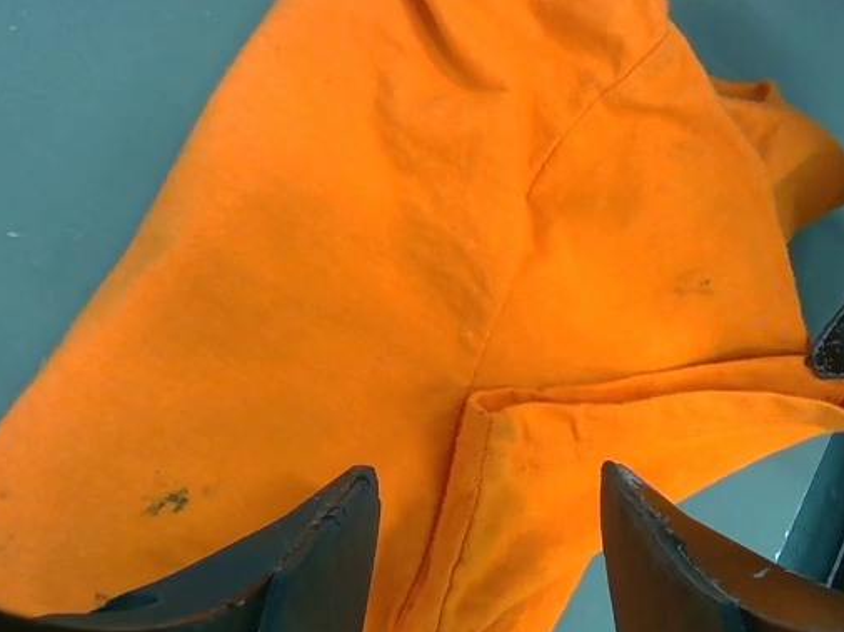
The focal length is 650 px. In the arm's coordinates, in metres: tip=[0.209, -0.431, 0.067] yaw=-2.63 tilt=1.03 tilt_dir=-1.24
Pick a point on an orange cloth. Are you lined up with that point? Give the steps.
Orange cloth: at (461, 242)
Spot straight below the gripper: (465, 482)
Offset right in the image ≈ 0.000 m
Offset up in the image ≈ 0.065 m
Image right, in the arm's axes = (cos(yaw), sin(yaw)) = (cos(-2.63), sin(-2.63)) = (-0.872, -0.490)
Image up, in the arm's axes = (-sin(yaw), cos(yaw)) = (0.490, -0.872)
Move = offset right · image right + offset up · image up = 0.000 · (-0.872, -0.490) + 0.065 · (0.490, -0.872) = (0.032, -0.057) m
Goal = tip + move = (0.209, -0.431) + (0.032, -0.057) = (0.241, -0.488) m
Length of the move = √(0.032² + (-0.057)²) = 0.065 m
Lined up (within 0.02 m)? 0.065 ≥ 0.02, so no
